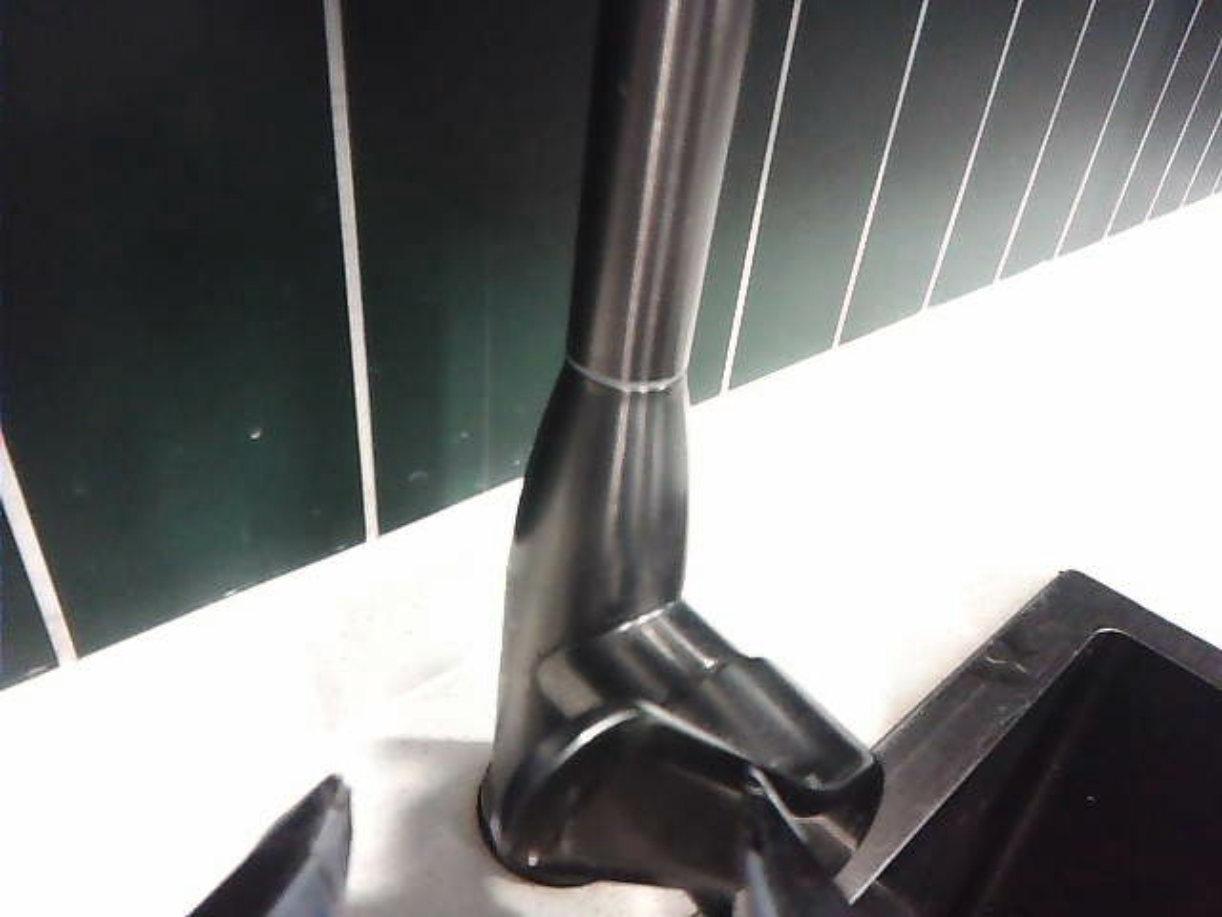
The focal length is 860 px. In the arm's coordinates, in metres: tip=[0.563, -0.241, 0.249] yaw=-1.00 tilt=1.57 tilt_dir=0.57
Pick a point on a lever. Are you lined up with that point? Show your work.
Lever: pixel (726, 709)
Spot straight below the gripper: (542, 807)
Offset right in the image: about 0.029 m
Offset up in the image: about 0.061 m
Image right, in the arm's axes = (cos(yaw), sin(yaw)) = (cos(-1.00), sin(-1.00)) = (0.540, -0.841)
Image up, in the arm's axes = (-sin(yaw), cos(yaw)) = (0.841, 0.540)
Move = offset right * image right + offset up * image up = 0.029 * (0.540, -0.841) + 0.061 * (0.841, 0.540) = (0.067, 0.009) m
New position = tip + move = (0.563, -0.241) + (0.067, 0.009) = (0.630, -0.232) m
Length of the move = sqrt(0.067^2 + 0.009^2) = 0.068 m
Lined up (within 0.02 m)? 0.068 >= 0.02, so no
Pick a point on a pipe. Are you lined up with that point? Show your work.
Pipe: pixel (640, 251)
Spot straight below the gripper: (542, 807)
Offset right in the image: about 0.010 m
Offset up in the image: about 0.085 m
Image right, in the arm's axes = (cos(yaw), sin(yaw)) = (cos(-1.00), sin(-1.00)) = (0.540, -0.841)
Image up, in the arm's axes = (-sin(yaw), cos(yaw)) = (0.841, 0.540)
Move = offset right * image right + offset up * image up = 0.010 * (0.540, -0.841) + 0.085 * (0.841, 0.540) = (0.077, 0.037) m
New position = tip + move = (0.563, -0.241) + (0.077, 0.037) = (0.640, -0.204) m
Length of the move = sqrt(0.077^2 + 0.037^2) = 0.085 m
Lined up (within 0.02 m)? 0.085 >= 0.02, so no
